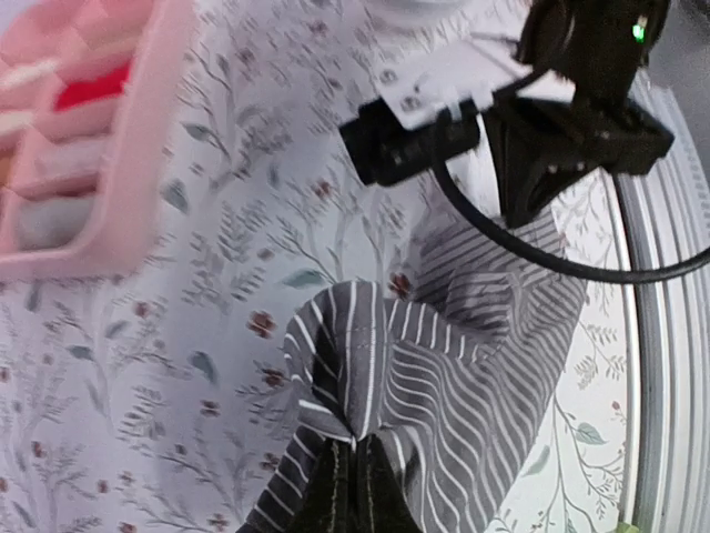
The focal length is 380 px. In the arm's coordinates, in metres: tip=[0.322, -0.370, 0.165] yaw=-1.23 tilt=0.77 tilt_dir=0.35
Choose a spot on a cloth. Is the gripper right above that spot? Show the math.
Cloth: at (467, 322)
Going straight down, the gripper lands at: (354, 413)
Gap right in the picture: about 0.067 m
Gap up in the picture: about 0.054 m
Picture right, in the arm's axes = (cos(yaw), sin(yaw)) = (cos(-1.23), sin(-1.23)) = (0.334, -0.942)
Picture up, in the arm's axes = (-sin(yaw), cos(yaw)) = (0.942, 0.334)
Move = gap right * picture right + gap up * picture up = 0.067 * (0.334, -0.942) + 0.054 * (0.942, 0.334) = (0.073, -0.045) m
Target = tip + move = (0.322, -0.370) + (0.073, -0.045) = (0.395, -0.415) m
Length of the move = sqrt(0.073^2 + (-0.045)^2) = 0.086 m
Lined up (within 0.02 m)? 0.086 >= 0.02, so no
